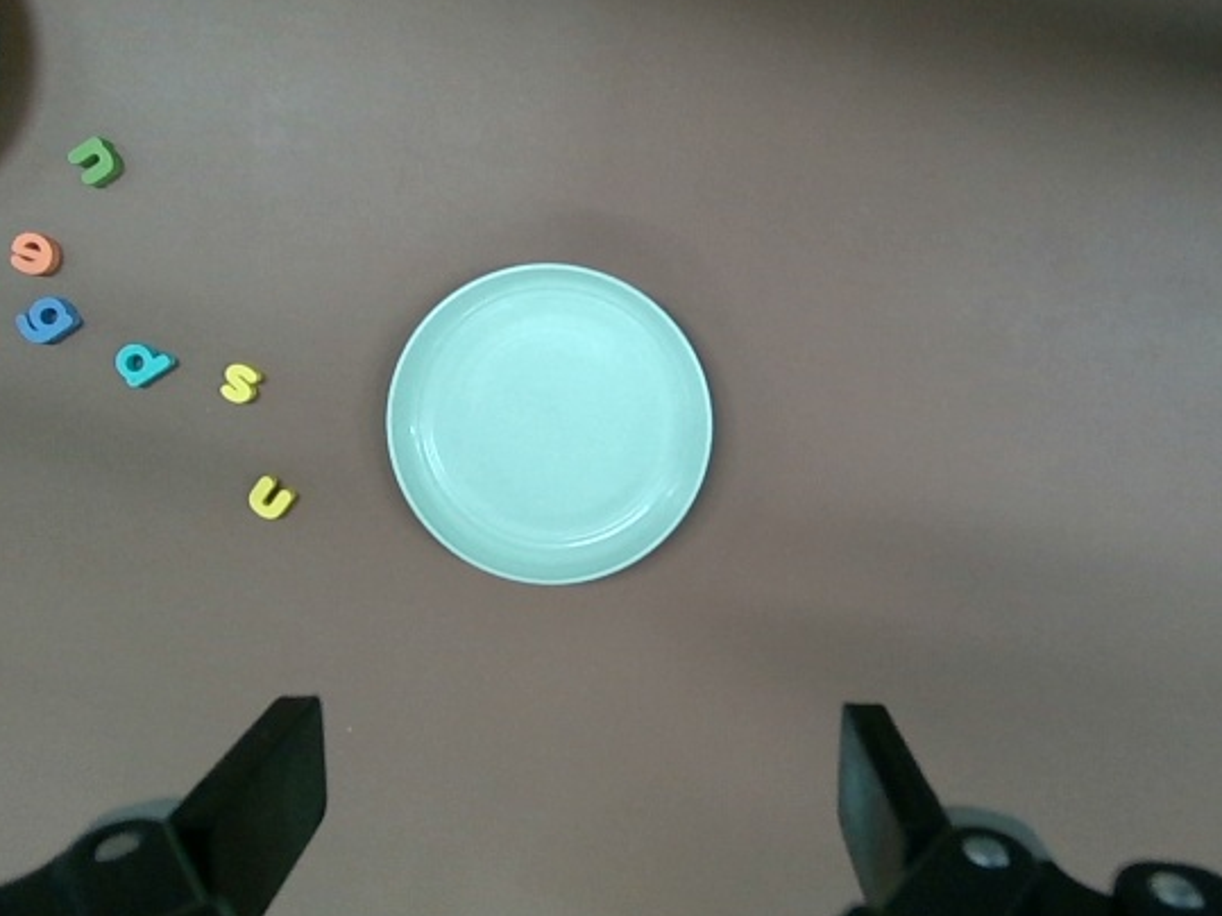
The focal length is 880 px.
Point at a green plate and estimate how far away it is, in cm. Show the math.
Position in the image: (547, 416)
Endpoints: (388, 423), (710, 423)
Size in the image = 710 - 388 = 322 px
Actual size ≈ 19.7 cm
Depth = focal length × actual size / size in the image = 880 × 19.7 / 322 = 53.8 cm
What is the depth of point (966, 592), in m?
0.573
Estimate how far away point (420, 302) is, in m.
0.552
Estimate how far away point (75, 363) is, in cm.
55.8
